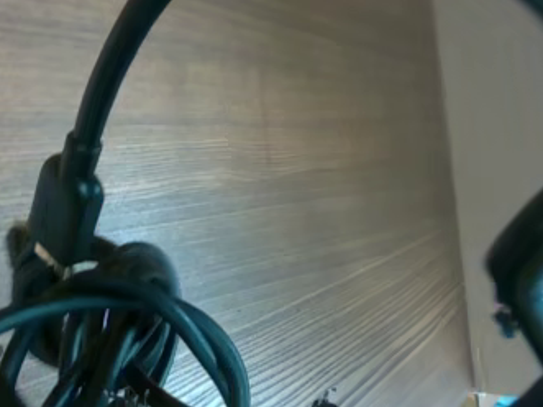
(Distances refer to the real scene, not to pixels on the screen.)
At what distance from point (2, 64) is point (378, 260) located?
467 millimetres

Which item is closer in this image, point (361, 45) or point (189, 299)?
point (189, 299)

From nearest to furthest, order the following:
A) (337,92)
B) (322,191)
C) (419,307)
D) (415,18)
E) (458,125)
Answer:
(322,191) → (337,92) → (419,307) → (415,18) → (458,125)

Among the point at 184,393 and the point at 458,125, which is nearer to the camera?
the point at 184,393

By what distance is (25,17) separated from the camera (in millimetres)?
312

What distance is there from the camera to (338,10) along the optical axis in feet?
2.020

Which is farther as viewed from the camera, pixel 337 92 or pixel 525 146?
pixel 525 146

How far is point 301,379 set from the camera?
0.500 meters

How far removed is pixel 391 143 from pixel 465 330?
35.9 cm

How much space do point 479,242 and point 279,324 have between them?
0.492 m

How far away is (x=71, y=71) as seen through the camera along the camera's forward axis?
0.333 metres

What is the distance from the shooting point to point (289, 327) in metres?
0.490

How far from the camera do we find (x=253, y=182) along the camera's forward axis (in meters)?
0.467

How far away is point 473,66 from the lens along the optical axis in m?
0.827

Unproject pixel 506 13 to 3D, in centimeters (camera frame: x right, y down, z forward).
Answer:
(33.0, -26.7, 79.4)

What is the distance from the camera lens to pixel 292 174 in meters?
0.516

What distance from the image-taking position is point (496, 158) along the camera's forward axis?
2.699ft

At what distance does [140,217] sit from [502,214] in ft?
2.088

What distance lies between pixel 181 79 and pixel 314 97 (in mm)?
186

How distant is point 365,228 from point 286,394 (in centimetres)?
22.3

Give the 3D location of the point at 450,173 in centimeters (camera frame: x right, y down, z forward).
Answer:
(27.8, -4.6, 85.9)

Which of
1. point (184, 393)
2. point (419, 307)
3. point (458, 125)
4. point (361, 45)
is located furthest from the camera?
point (458, 125)

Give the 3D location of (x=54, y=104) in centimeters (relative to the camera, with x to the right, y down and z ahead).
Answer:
(-13.3, -6.1, 32.2)
